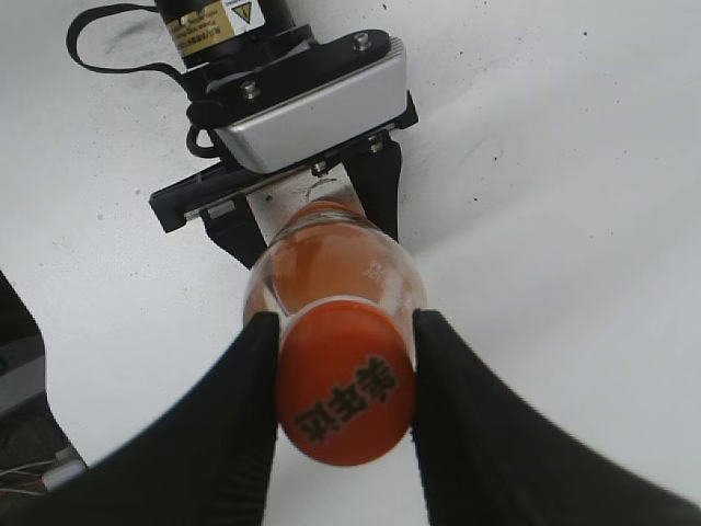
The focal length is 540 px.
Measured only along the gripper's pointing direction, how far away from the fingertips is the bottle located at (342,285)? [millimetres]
19 mm from the fingertips.
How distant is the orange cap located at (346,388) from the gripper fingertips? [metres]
0.018 m, roughly.
